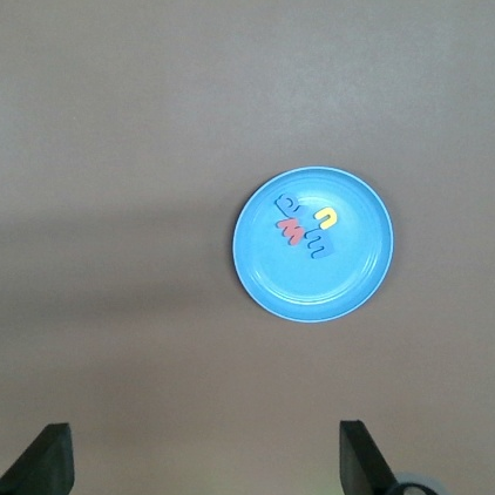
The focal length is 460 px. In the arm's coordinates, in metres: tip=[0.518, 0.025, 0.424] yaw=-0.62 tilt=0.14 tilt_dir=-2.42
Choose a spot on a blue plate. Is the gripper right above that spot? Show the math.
Blue plate: pixel (313, 232)
Going straight down, the gripper lands at: (234, 231)
Offset right in the picture ≈ 0.099 m
Offset up in the picture ≈ -0.006 m
Picture right, in the arm's axes = (cos(yaw), sin(yaw)) = (cos(-0.62), sin(-0.62)) = (0.814, -0.581)
Picture up, in the arm's axes = (-sin(yaw), cos(yaw)) = (0.581, 0.814)
Move = offset right × picture right + offset up × picture up = 0.099 × (0.814, -0.581) + (-0.006) × (0.581, 0.814) = (0.077, -0.062) m
Goal = tip + move = (0.518, 0.025) + (0.077, -0.062) = (0.595, -0.037) m
Distance to move = √(0.077² + (-0.062)²) = 0.099 m
Lined up (within 0.02 m)? 0.099 ≥ 0.02, so no
